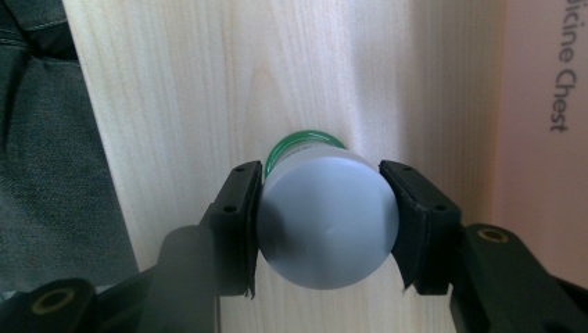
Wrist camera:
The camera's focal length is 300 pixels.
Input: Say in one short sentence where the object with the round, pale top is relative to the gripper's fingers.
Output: It is between the gripper's two black fingers.
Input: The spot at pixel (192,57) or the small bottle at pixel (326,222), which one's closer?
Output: The small bottle at pixel (326,222).
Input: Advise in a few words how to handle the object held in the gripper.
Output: Grip its sides gently, keep upright
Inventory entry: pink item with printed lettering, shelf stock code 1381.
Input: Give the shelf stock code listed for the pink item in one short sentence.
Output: The pink item's shelf stock code is 1381.
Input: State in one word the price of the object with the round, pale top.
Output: Unknown
